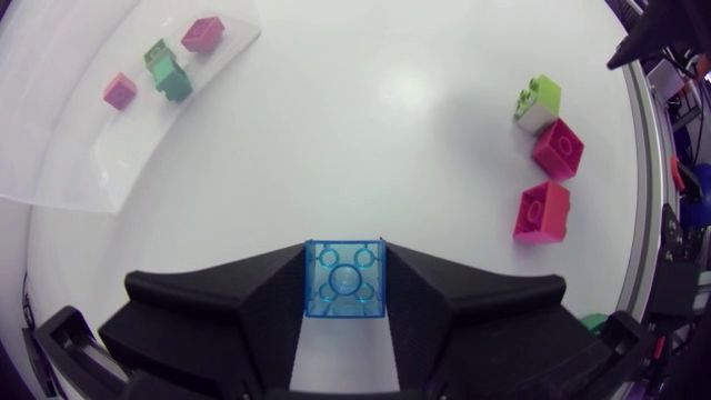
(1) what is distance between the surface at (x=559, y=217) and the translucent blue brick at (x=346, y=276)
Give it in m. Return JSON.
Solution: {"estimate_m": 0.120}
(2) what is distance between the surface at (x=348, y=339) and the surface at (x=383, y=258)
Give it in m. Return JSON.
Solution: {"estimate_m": 0.068}
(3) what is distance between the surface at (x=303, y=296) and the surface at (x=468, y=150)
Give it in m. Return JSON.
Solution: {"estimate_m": 0.129}
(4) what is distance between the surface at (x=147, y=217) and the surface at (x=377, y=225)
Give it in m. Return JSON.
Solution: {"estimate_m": 0.182}
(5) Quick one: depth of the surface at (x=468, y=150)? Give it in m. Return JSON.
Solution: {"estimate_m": 0.148}
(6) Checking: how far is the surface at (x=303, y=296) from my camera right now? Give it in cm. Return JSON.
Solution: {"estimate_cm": 9.3}
